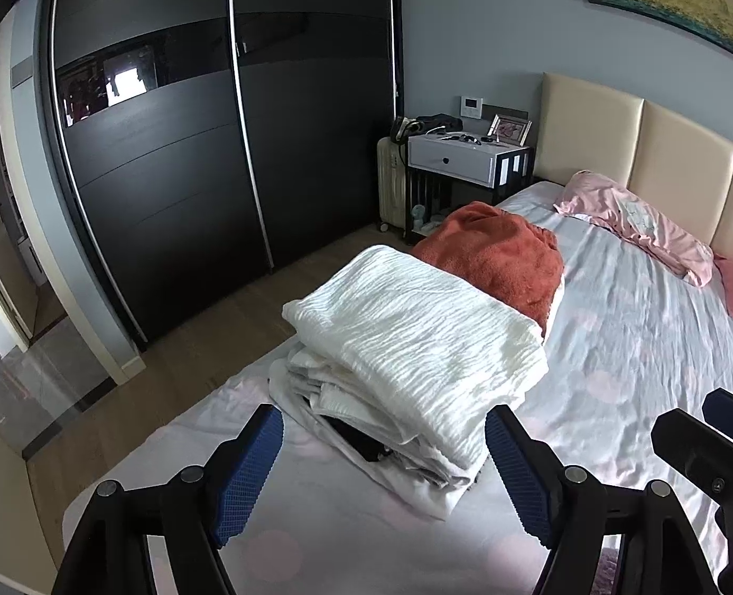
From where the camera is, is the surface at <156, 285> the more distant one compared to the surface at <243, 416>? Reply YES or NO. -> YES
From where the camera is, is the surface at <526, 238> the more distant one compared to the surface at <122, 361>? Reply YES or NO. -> NO
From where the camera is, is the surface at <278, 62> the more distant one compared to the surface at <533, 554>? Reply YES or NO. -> YES
